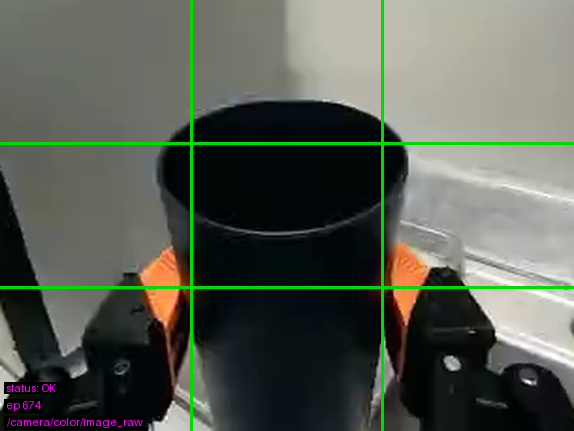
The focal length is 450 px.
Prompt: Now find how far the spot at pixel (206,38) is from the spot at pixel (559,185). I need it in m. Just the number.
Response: 0.40

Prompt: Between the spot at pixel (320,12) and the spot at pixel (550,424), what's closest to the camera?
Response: spot at pixel (550,424)

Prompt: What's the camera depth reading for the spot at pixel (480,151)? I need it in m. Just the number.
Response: 0.51

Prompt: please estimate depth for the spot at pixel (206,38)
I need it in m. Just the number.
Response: 0.41

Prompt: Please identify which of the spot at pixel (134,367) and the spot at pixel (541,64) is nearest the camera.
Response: spot at pixel (134,367)

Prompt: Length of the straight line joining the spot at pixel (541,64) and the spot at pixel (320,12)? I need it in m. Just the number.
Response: 0.26

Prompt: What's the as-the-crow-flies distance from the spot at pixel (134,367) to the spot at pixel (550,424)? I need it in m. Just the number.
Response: 0.11

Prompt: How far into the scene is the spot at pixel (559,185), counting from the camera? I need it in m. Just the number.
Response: 0.48

